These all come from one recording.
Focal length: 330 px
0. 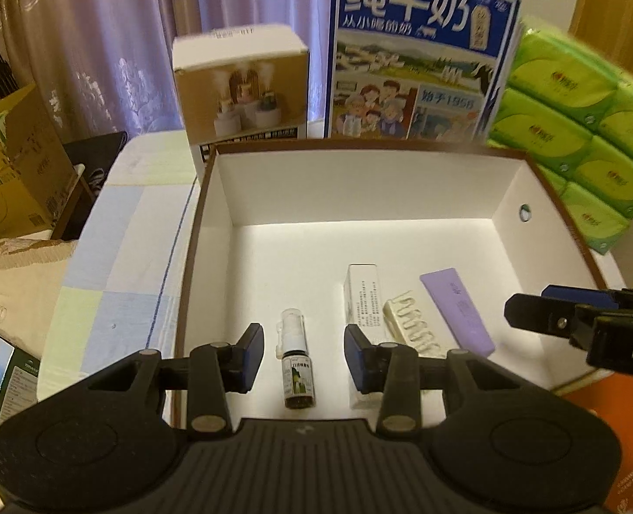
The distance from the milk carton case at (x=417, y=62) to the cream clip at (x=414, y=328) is 30.7 centimeters.
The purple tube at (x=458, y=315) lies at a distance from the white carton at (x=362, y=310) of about 10.5 centimeters.
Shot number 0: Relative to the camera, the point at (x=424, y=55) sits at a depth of 32.2 centimeters.
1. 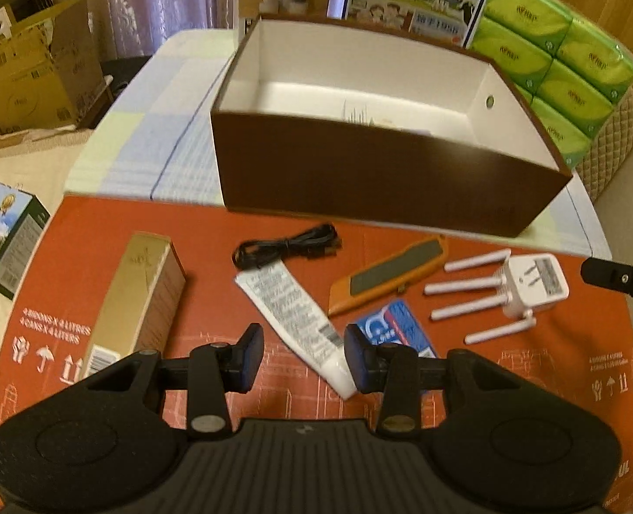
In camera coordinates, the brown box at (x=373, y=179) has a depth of 27.0 centimeters.
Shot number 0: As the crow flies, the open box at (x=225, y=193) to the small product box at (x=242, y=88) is 10.9 centimeters.
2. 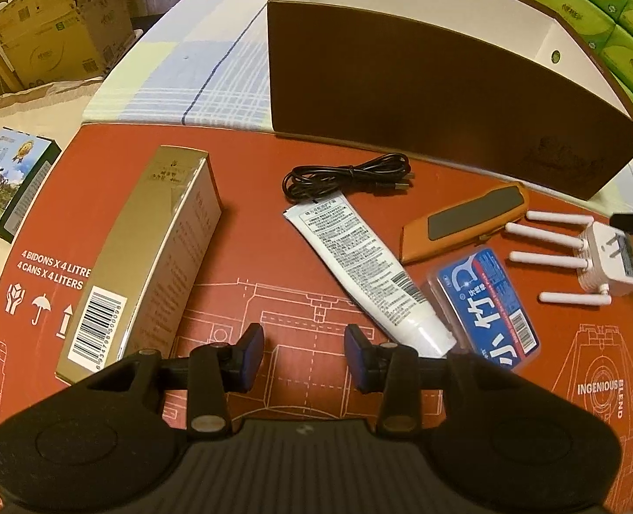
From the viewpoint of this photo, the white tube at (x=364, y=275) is 19.6 centimeters away.
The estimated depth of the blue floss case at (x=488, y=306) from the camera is 17.4 centimeters.
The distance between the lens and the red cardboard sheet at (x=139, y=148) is 24.2 centimeters.
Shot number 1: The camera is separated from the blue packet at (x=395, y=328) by 24.1 centimeters.
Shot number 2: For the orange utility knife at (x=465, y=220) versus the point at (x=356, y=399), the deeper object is the orange utility knife at (x=465, y=220).
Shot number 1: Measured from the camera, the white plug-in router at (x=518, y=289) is 27.3 centimeters away.
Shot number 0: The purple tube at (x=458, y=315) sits 29.8 centimeters from the camera.
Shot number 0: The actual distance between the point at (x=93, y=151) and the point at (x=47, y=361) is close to 128.3 centimeters.
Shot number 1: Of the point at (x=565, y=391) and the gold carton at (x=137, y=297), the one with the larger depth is the point at (x=565, y=391).
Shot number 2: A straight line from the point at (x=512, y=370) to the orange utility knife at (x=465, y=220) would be 10.9 centimeters long.
